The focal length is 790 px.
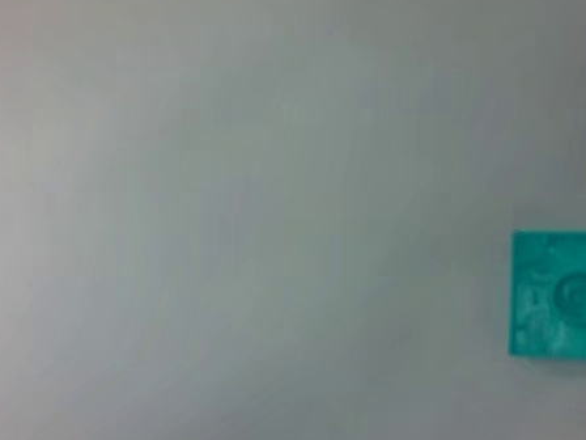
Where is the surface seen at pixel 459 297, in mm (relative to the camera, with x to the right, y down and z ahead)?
(45, 21, 213)

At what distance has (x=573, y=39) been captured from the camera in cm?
21.7

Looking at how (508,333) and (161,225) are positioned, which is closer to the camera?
(508,333)

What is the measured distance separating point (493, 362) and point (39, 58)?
0.583 feet

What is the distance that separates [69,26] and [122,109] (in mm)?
37

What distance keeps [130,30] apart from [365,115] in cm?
8.6

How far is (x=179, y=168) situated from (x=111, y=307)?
48mm

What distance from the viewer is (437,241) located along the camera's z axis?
0.22 m

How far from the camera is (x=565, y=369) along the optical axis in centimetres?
20.1

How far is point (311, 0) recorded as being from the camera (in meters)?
0.24

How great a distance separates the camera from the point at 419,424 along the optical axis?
0.21 metres

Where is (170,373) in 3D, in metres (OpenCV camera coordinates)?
(-0.037, 0.046, 0.235)

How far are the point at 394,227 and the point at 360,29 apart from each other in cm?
6.0

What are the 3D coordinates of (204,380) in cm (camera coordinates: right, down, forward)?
(-2.6, 4.7, 23.1)

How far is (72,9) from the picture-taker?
0.27 metres

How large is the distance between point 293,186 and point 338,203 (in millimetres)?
15

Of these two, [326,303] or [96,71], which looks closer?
[326,303]

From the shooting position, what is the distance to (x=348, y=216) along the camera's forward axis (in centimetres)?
22.7

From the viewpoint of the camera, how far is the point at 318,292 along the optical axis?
0.23 m

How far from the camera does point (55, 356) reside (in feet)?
0.82
